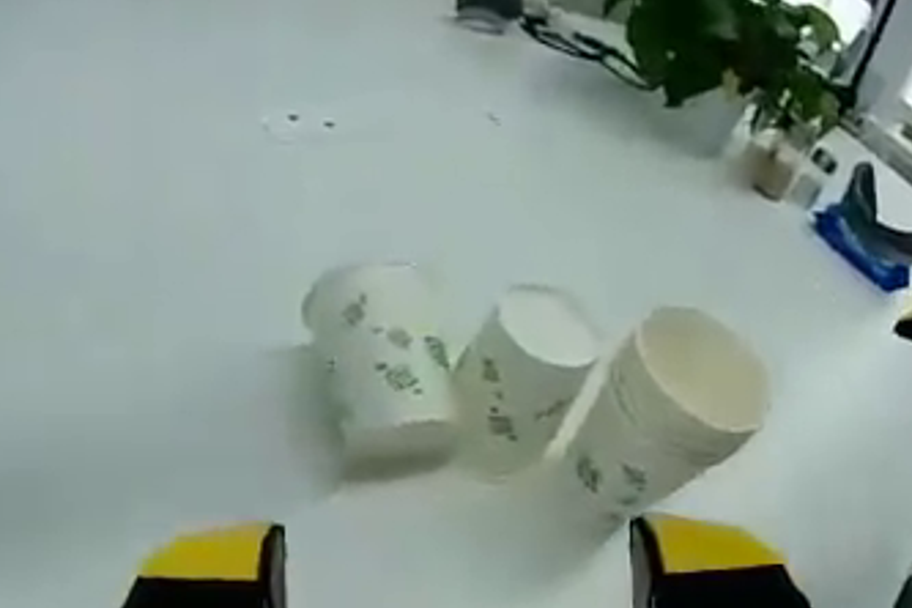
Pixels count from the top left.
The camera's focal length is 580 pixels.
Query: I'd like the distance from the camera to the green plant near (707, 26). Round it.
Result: 66 cm
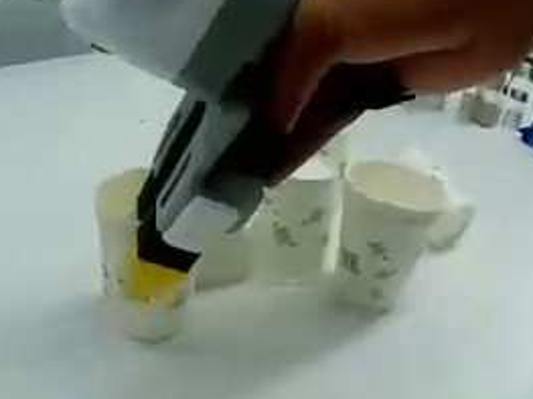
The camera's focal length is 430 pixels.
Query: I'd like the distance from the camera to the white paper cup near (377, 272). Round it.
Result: 29 cm
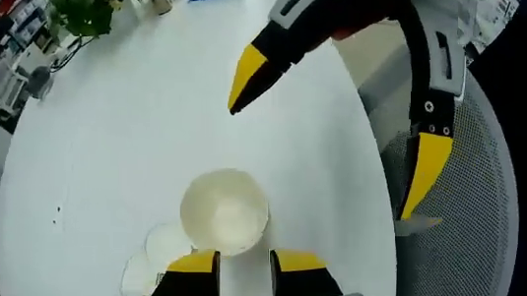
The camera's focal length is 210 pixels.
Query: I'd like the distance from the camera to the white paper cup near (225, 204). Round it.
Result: 18 cm
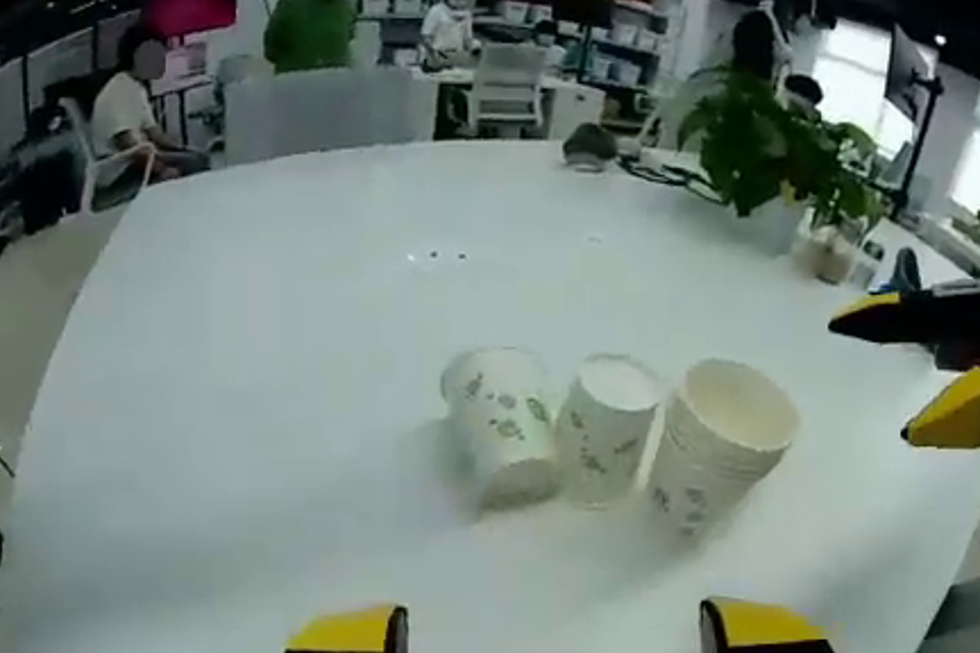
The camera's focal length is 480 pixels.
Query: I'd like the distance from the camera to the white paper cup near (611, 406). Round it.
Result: 27 cm
